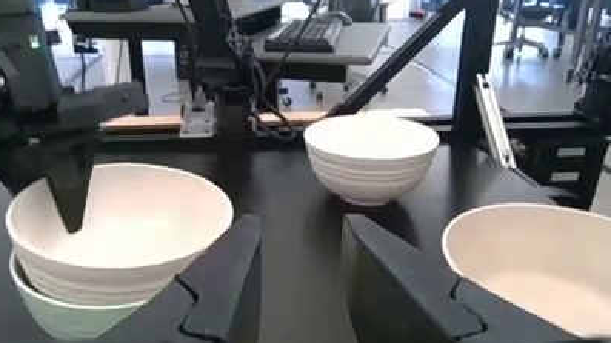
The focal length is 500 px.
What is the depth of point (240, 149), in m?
0.735
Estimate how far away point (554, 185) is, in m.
0.790
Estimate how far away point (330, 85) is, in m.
1.130
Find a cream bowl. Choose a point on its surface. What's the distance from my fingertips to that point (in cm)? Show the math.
Where the fingertips would meet: at (304, 241), depth ≈ 11.0 cm
Cream bowl: at (159, 211), depth ≈ 40.6 cm
Forward = object depth - fingertip depth = 40.6 - 11.0 = 29.6 cm
Right of the fingertips ≈ -9.0 cm
Down from the fingertips ≈ 2.8 cm
Total distance = √(forward² + right² + down²) = √(29.6² + (-9.0)² + 2.8²) = 31.1 cm
